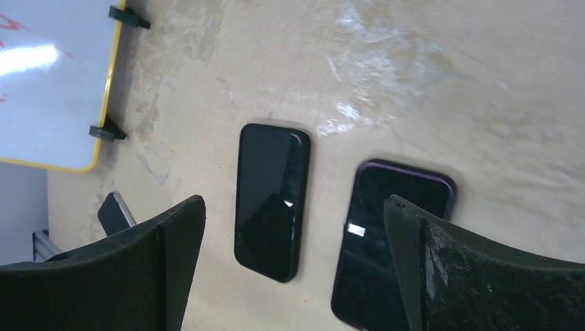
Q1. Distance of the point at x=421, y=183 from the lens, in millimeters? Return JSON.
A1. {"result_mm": 219}

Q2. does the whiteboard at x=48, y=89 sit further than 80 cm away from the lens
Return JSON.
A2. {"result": false}

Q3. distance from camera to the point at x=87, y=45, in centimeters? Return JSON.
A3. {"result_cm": 34.7}

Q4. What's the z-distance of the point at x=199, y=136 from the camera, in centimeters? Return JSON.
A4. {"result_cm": 34.0}

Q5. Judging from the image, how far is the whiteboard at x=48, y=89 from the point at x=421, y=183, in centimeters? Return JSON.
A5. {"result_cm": 42.6}

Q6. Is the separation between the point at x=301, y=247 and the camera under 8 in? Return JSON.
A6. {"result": false}

